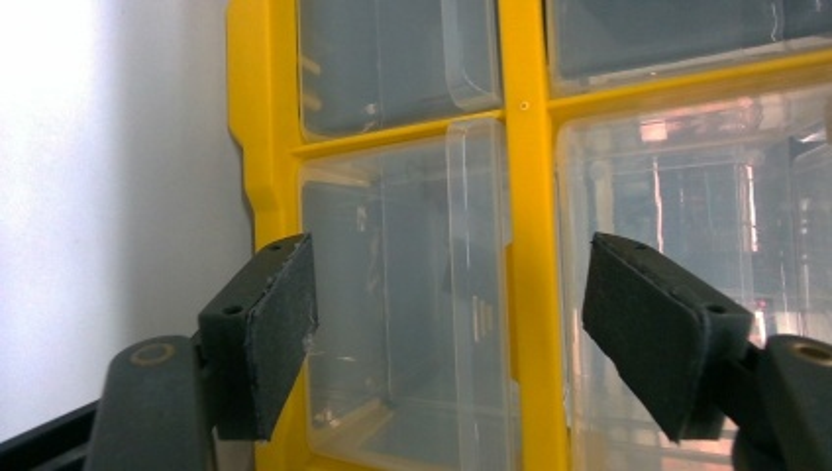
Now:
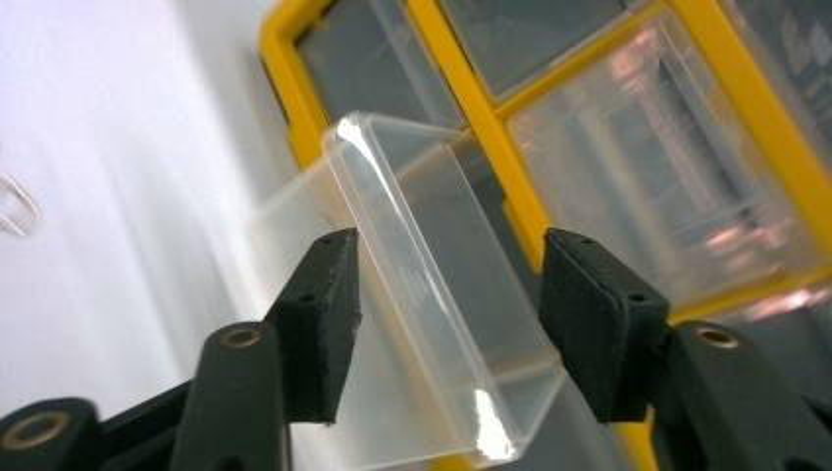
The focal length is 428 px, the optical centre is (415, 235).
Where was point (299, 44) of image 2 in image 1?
out of view
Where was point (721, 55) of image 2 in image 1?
out of view
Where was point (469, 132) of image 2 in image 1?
[498, 117]
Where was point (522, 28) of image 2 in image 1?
out of view
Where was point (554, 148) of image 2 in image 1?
[613, 197]
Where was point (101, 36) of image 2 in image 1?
out of view
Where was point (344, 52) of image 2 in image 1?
out of view
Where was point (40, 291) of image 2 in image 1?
out of view
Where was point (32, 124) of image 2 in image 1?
out of view
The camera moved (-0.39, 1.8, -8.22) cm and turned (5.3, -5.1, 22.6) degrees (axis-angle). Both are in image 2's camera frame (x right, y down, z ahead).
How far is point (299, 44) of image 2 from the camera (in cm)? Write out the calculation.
In image 1: out of view, so can't triangulate
Depth ≈ 27.6 cm
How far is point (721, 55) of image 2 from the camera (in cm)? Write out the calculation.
In image 1: out of view, so can't triangulate
Depth ≈ 16.4 cm
